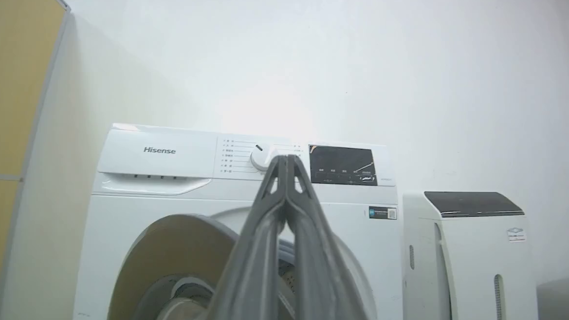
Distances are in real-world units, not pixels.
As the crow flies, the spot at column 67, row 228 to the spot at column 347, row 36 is 137.1 cm.
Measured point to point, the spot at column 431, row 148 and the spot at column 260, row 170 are 88.0 cm apart.
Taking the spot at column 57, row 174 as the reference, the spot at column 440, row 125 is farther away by 17.0 cm.
